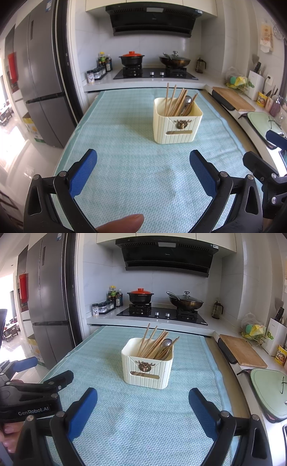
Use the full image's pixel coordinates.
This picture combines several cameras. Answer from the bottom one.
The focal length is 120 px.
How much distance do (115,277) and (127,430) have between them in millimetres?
1472

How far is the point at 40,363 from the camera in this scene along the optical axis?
1.523 meters

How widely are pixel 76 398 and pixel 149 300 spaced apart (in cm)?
98.5

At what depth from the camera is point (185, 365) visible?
520 millimetres

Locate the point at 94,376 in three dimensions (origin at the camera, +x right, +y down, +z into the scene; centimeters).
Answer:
(-19.4, 10.7, 45.2)

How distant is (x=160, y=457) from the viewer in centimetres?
20.6

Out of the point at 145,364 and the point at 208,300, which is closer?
the point at 145,364

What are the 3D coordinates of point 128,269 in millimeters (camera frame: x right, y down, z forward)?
(-155, -861, 1105)

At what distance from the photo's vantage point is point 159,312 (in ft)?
3.524

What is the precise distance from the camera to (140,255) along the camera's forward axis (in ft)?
3.087

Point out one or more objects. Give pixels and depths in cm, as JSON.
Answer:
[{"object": "holder", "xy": [147, 366], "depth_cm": 36.0}]

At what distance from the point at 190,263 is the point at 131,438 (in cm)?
134.7

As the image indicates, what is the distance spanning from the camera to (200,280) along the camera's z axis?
1.073m

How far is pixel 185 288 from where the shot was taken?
1165 mm

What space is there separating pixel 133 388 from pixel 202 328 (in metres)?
0.658

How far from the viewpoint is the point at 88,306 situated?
936 mm

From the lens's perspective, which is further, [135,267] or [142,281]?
[142,281]
